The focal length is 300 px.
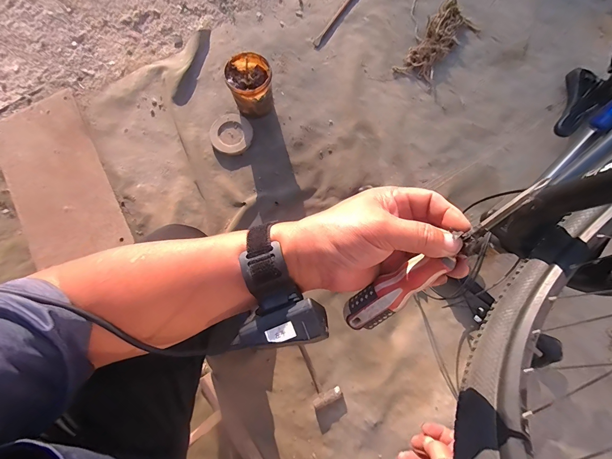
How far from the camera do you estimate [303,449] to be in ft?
2.269

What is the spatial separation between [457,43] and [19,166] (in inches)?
52.60

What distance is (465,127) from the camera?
859mm

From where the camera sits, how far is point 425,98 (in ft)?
2.903

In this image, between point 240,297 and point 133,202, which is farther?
point 133,202

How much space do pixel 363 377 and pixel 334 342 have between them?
106 millimetres

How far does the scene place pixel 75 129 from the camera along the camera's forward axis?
2.778 ft

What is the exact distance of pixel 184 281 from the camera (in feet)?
0.785

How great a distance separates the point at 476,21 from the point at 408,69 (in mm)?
284

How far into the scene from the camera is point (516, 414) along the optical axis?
0.258 metres

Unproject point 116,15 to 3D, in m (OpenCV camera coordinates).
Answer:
(-0.631, -0.713, 0.990)

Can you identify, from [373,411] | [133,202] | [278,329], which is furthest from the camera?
[133,202]

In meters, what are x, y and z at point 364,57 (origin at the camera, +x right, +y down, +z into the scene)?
(0.180, -0.526, 0.909)

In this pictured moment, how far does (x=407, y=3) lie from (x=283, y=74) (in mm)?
459

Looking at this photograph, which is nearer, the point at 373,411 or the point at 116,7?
the point at 373,411

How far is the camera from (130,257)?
247mm

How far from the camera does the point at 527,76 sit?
2.917 feet

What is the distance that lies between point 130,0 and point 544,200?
1.308m

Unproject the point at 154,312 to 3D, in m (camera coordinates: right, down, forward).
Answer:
(-0.124, 0.067, 0.242)

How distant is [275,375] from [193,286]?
0.581 m

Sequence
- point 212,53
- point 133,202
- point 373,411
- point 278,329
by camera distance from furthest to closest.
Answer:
point 212,53, point 133,202, point 373,411, point 278,329

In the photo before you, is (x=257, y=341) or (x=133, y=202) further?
(x=133, y=202)

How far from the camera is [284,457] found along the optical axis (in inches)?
27.17
